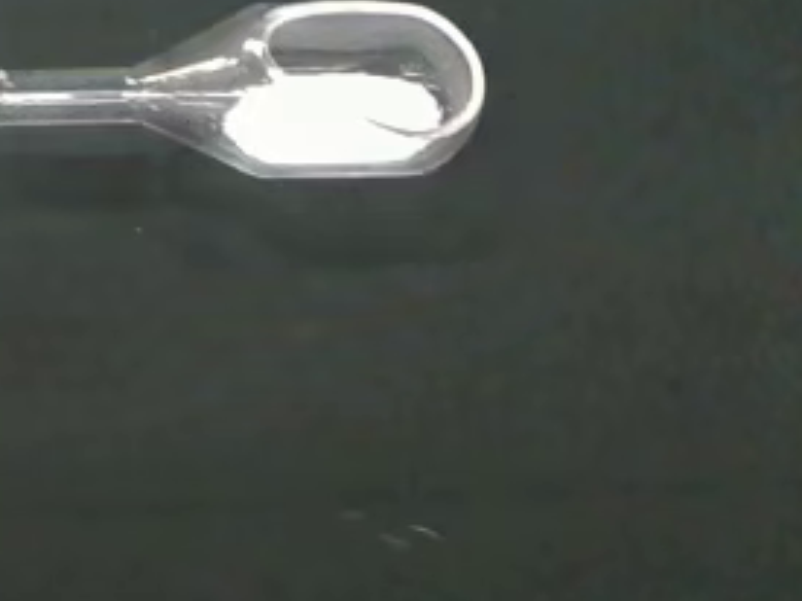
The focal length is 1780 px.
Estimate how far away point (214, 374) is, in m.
0.356
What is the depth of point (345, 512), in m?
0.340
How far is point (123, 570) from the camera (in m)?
0.340
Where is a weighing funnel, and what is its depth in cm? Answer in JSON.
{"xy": [281, 100], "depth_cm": 36.3}
